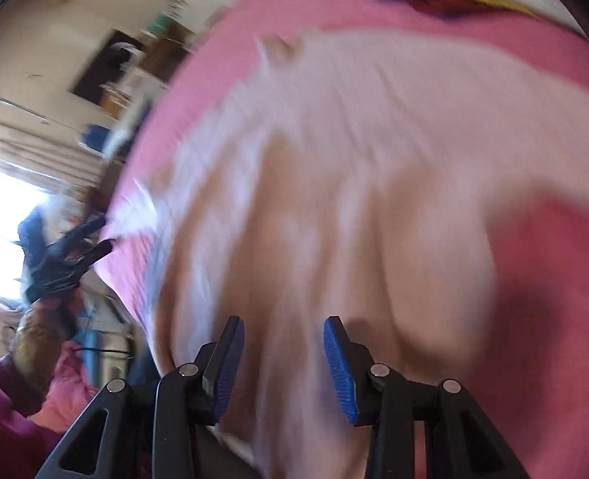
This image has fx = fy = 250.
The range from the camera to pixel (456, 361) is 12 cm.
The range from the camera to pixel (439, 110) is 17 cm.
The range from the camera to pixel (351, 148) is 22 cm.
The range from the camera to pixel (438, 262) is 15 cm.
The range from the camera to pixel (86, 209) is 134 cm.
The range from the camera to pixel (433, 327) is 14 cm.
